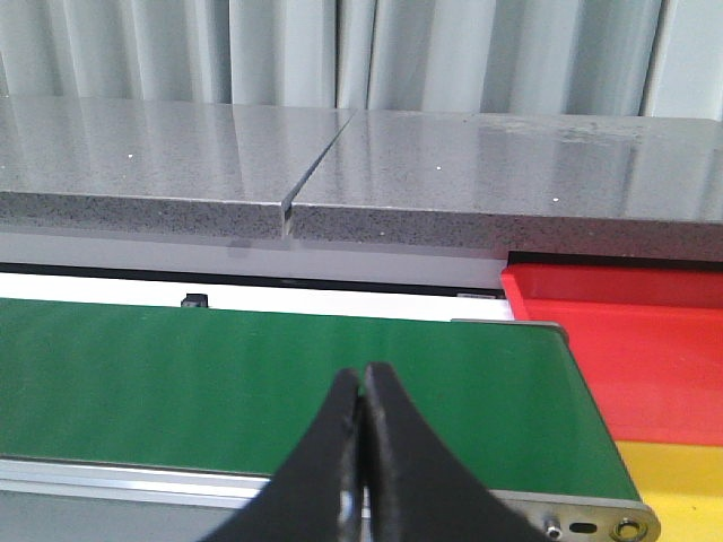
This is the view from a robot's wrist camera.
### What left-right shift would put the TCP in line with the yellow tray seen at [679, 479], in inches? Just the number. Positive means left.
-7.4

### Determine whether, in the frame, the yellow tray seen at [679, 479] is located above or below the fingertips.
Below.

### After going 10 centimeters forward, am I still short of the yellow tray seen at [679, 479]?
Yes.

